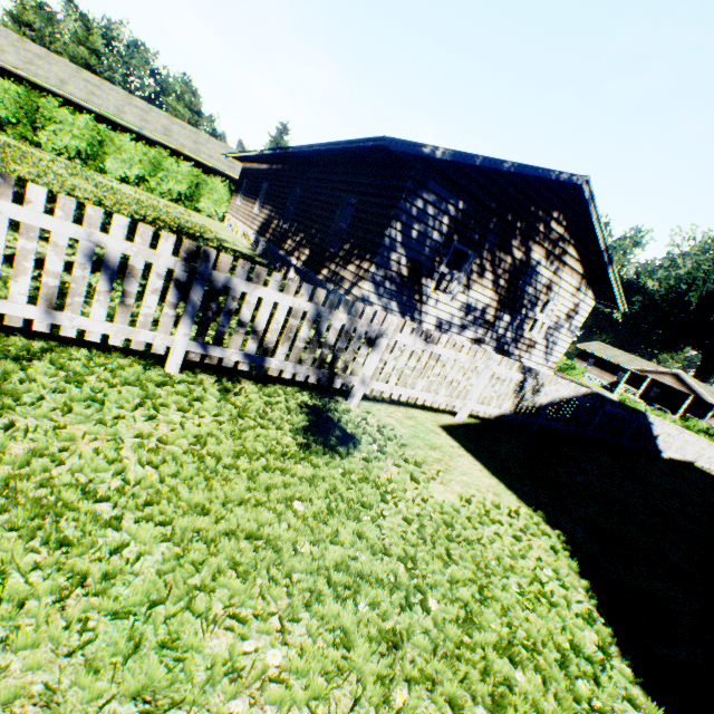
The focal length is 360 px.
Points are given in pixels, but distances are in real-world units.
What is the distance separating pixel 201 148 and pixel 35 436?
31.4 metres

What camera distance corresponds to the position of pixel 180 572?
78.6 inches

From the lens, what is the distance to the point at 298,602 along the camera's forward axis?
2057mm

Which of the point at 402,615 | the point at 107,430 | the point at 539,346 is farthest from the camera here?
the point at 539,346

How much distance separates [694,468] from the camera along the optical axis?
14227 millimetres

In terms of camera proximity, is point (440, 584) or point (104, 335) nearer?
point (440, 584)

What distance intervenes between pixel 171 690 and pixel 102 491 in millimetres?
1245

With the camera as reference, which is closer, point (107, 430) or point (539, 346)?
point (107, 430)

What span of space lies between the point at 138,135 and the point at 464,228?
86.5ft

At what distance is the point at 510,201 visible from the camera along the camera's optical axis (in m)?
10.0

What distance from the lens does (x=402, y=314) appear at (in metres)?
10.0

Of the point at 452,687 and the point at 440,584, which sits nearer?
the point at 452,687

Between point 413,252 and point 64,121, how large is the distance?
2474 cm

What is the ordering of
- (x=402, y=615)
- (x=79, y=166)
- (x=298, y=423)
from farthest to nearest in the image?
(x=79, y=166)
(x=298, y=423)
(x=402, y=615)

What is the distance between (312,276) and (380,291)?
9.77 feet

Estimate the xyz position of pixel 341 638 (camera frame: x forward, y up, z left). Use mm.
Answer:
(1986, -1567, 84)

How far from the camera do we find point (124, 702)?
56.8 inches

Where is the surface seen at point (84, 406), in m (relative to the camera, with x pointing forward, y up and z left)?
(2.94, -0.41, 2.24)

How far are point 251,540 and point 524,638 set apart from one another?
83.1 inches

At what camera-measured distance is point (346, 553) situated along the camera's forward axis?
8.49 feet

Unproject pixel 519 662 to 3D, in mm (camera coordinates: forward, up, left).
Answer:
(2400, -2052, -1091)

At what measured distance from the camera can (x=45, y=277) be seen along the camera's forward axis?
3.11 metres

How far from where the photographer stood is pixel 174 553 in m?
2.04
